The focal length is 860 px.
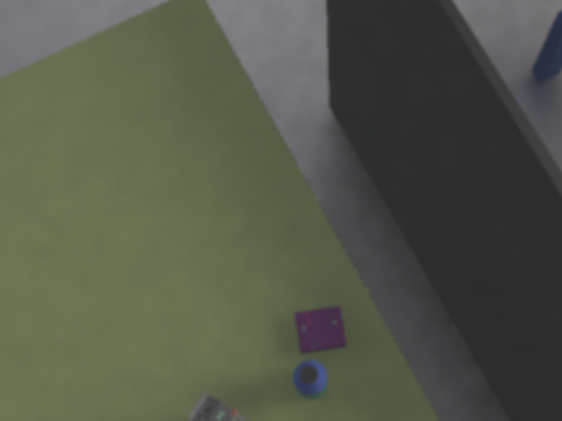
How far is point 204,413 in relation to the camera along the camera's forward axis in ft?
3.971

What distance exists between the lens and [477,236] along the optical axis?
70.82 inches

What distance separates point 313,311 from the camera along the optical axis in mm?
1530

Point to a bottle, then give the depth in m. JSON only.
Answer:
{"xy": [309, 379], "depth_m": 1.394}

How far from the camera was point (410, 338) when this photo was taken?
7.862 feet

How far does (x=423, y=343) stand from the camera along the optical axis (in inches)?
94.06

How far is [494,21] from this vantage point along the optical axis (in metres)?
2.691
